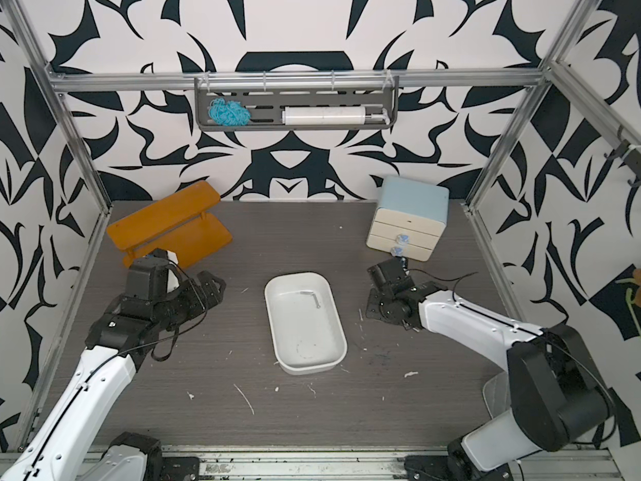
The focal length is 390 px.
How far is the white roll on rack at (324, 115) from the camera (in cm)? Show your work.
Edge pixels: (282, 115), (365, 115)
Physical size: about 19.5 cm
Size in pixels = 365 - 282 = 83 px
Depth = focal length * physical size / size in pixels = 390 * 19.5 / 83 = 91.6 cm
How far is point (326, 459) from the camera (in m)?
0.778
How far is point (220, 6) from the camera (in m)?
0.826
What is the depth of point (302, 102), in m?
0.957
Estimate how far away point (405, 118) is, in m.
1.035
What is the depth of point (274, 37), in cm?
88.1
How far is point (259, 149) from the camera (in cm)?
111.4
